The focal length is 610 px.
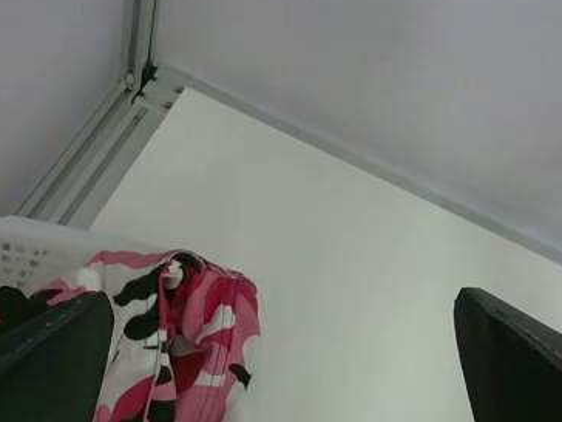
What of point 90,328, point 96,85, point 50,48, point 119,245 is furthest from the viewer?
point 96,85

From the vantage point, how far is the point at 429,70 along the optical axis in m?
0.609

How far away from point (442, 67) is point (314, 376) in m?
0.325

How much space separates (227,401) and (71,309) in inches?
11.95

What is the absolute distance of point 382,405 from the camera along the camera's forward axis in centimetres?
55.1

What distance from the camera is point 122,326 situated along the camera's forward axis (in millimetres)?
382

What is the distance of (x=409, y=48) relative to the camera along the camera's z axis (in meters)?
0.599

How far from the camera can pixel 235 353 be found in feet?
1.339

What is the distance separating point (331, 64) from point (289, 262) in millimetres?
214

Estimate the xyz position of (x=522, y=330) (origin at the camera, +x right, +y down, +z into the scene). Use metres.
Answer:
(0.044, 0.022, 0.109)

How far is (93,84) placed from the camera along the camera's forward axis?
654mm

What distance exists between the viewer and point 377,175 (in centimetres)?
70.7

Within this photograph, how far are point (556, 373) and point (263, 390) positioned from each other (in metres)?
0.461

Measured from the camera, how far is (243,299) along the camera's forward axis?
426mm

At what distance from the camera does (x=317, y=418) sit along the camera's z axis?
0.529 m

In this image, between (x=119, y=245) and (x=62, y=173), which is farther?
(x=62, y=173)

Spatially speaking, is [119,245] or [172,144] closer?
[119,245]

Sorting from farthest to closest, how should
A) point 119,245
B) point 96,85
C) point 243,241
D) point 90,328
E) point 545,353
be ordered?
point 96,85 > point 243,241 > point 119,245 > point 90,328 > point 545,353

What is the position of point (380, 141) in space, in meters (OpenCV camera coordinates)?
(0.115, -0.080, 0.700)

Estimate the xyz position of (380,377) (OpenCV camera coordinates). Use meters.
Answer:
(0.094, 0.157, 0.566)

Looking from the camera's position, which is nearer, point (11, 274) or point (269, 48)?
point (11, 274)

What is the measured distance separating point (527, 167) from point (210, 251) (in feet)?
1.163

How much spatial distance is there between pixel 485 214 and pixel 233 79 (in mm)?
336
